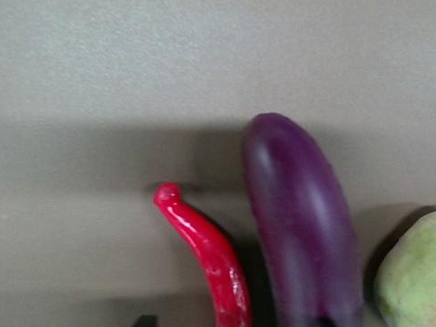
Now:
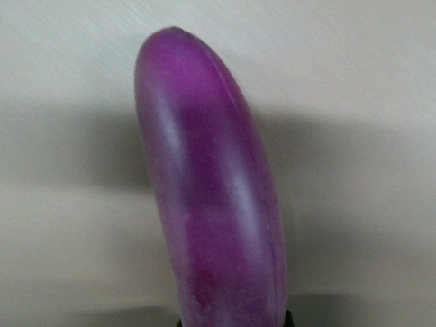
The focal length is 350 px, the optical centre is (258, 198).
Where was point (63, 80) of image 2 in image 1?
[95, 99]
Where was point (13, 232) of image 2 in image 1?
[57, 237]
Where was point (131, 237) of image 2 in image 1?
[162, 233]
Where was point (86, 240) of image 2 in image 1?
[122, 238]
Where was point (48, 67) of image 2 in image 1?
[82, 88]
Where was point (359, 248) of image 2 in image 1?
[364, 226]
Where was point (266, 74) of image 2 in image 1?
[269, 79]
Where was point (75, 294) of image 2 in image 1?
[114, 289]
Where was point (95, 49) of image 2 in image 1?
[121, 70]
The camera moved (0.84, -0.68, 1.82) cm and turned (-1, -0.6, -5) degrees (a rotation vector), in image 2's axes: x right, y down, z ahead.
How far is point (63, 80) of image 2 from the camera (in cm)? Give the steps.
Same point in image 1: (95, 99)
Lens distortion: small
Without the rotation = (95, 99) rotated by (1, 0.6, 5) degrees = (108, 79)
Shift in x = 108 - 63 = 45 px
Pixels from centre = 108 - 258 = -150 px
Depth = (focal length * move right - pixels from centre * move ahead) / shift = (350 * 0.84 - (-150) * 1.82) / 45 = (294 - (-273)) / 45 = 567 / 45 = 12.6 cm
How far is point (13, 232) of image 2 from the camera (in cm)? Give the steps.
Same point in image 1: (57, 237)
Lens distortion: small
Without the rotation = (57, 237) rotated by (1, 0.6, 5) degrees = (60, 213)
Shift in x = 60 - 13 = 47 px
Pixels from centre = 60 - 258 = -198 px
Depth = (focal length * move right - pixels from centre * move ahead) / shift = (350 * 0.84 - (-198) * 1.82) / 47 = (294 - (-360.36)) / 47 = 654.36 / 47 = 13.9 cm
